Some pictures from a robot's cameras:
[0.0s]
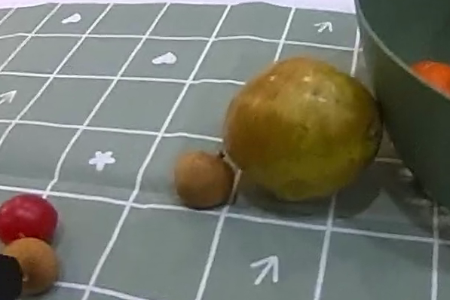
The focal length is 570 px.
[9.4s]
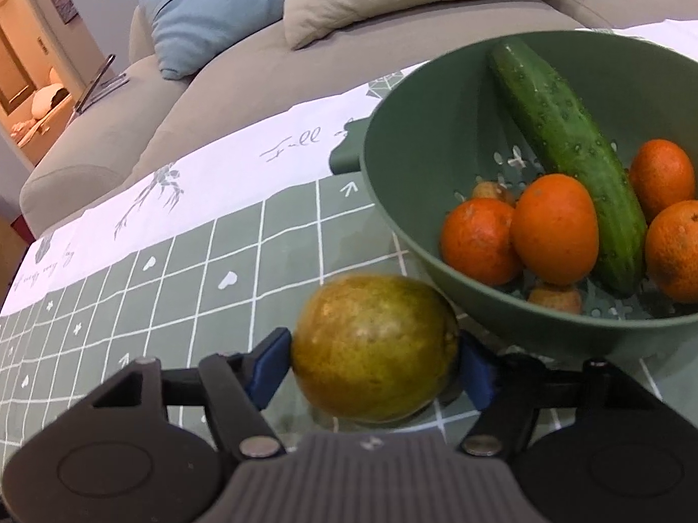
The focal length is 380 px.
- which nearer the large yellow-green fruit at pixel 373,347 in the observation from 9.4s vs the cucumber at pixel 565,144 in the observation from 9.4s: The large yellow-green fruit
